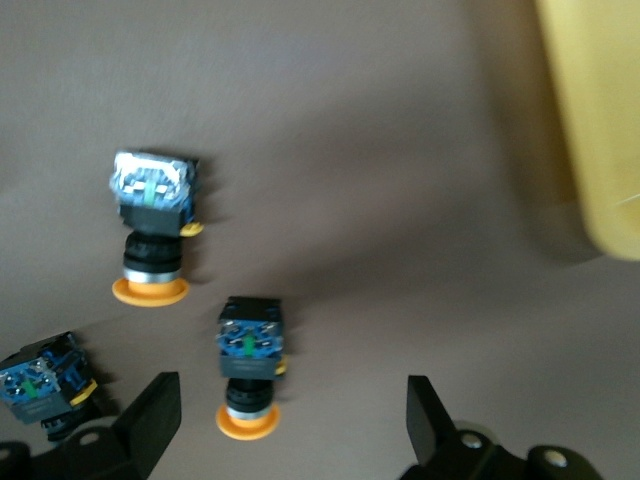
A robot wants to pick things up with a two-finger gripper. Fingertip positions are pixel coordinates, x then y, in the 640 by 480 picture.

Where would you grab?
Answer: [[209, 356], [302, 360]]

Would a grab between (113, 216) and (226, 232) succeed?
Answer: Yes

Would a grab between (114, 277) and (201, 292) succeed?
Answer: Yes

